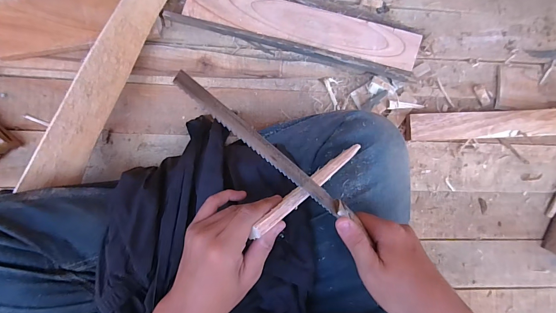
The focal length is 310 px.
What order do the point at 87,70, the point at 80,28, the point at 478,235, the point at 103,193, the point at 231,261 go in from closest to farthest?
1. the point at 231,261
2. the point at 103,193
3. the point at 87,70
4. the point at 80,28
5. the point at 478,235

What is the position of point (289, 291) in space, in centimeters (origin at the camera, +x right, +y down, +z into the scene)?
(1.3, 15.0, 34.4)

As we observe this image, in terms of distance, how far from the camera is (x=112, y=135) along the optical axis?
0.531m

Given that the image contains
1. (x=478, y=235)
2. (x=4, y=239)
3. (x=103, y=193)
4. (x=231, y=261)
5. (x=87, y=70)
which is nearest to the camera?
(x=231, y=261)

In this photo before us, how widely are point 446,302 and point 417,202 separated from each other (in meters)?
0.333

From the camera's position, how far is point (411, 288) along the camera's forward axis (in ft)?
0.884

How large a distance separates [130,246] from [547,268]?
73.5cm

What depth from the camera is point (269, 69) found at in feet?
1.769

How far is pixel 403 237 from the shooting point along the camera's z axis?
0.965 feet

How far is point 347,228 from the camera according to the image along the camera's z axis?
0.288 m

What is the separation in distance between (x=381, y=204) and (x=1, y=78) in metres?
0.623

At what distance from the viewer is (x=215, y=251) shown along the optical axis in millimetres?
255

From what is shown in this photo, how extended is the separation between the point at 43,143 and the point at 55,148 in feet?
0.050

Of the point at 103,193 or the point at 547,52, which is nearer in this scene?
the point at 103,193

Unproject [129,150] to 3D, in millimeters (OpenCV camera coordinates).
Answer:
(-252, -10, 530)

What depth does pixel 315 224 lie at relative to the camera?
36.8 centimetres

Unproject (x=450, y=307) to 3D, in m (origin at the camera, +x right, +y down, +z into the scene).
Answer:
(0.149, 0.130, 0.267)

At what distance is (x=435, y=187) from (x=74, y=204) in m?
0.574

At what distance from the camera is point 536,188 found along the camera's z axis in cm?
60.1

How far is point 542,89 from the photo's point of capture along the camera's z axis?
23.99 inches

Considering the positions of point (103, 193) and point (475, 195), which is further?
point (475, 195)

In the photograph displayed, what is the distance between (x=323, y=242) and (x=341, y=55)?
1.026 ft

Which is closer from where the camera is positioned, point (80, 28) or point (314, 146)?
point (314, 146)
